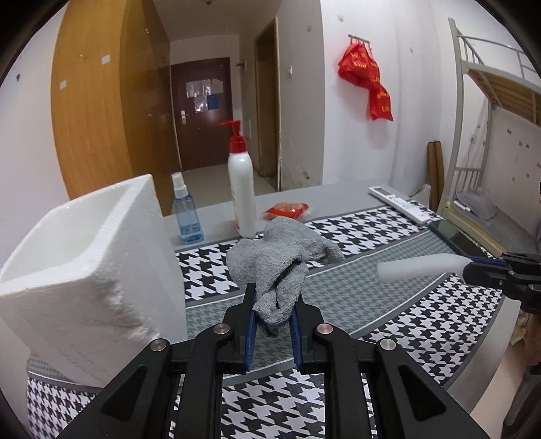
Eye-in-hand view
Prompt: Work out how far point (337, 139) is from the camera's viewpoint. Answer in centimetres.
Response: 128.3

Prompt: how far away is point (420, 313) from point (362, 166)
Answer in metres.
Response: 1.509

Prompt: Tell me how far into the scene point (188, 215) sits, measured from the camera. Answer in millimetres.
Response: 338

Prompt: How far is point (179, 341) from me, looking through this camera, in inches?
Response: 6.7

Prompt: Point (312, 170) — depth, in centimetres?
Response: 152.0

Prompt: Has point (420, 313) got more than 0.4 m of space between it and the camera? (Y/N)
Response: N

